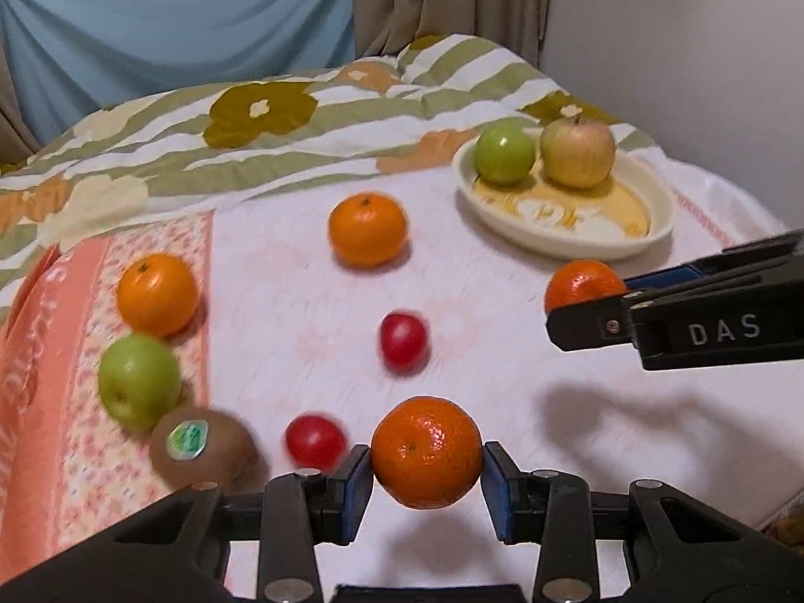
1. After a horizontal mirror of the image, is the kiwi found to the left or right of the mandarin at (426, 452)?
right
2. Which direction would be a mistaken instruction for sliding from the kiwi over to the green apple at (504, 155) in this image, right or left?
left
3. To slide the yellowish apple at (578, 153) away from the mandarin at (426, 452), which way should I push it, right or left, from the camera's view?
right
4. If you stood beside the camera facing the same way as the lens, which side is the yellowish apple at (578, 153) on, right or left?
right
